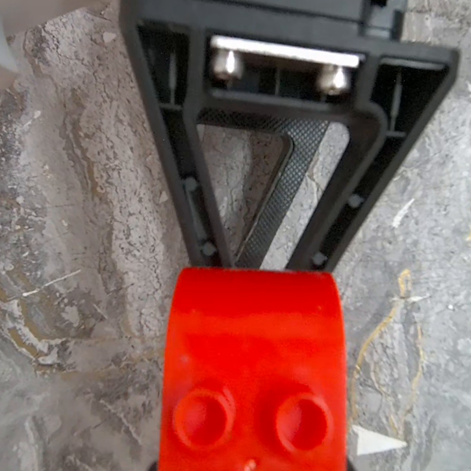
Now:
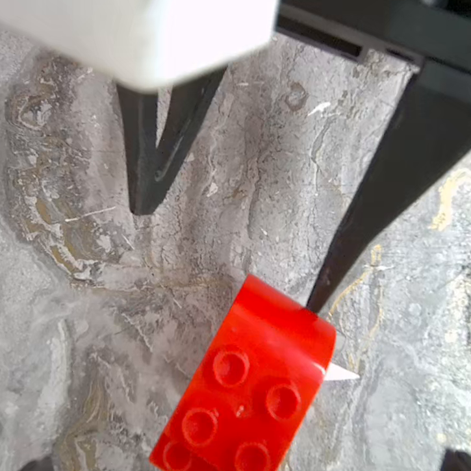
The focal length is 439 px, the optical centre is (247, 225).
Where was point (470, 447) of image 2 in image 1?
out of view
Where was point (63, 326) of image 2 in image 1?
[31, 425]
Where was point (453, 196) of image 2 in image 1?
out of view
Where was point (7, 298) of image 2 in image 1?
out of view
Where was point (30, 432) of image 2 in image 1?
out of view
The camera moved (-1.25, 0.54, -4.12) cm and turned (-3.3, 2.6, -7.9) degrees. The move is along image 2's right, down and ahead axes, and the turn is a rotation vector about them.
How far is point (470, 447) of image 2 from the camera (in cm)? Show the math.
Match in image 1: out of view, so can't triangulate
Depth ≈ 20.7 cm
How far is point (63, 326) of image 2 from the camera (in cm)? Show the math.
Match in image 1: (31, 425)
Lens distortion: small, but non-square pixels can throw off triangulation
Depth ≈ 21.5 cm
